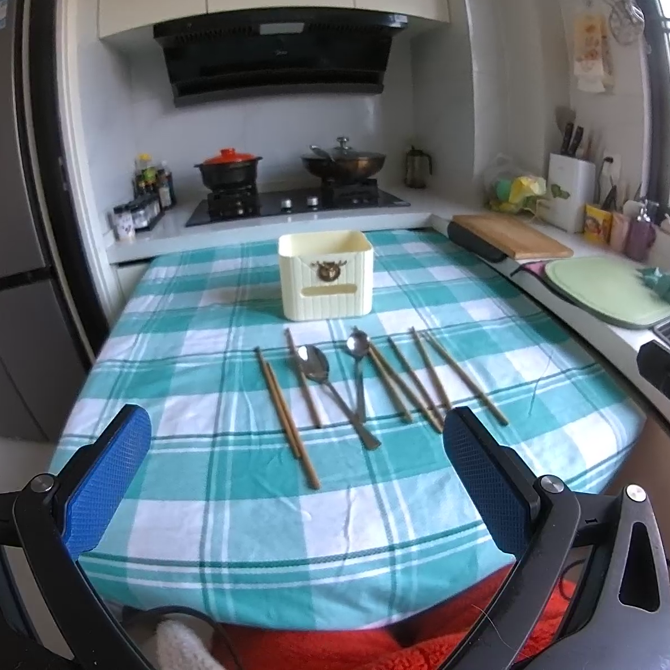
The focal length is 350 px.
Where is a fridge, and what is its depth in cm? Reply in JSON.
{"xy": [3, 346], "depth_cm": 98.2}
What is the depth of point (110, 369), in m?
0.531
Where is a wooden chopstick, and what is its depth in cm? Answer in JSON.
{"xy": [472, 385], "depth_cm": 44.5}
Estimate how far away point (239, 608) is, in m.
0.223
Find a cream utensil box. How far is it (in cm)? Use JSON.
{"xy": [324, 270], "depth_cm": 58.4}
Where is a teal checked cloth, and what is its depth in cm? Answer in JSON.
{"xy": [220, 528], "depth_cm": 29.2}
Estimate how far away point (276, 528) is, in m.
0.292
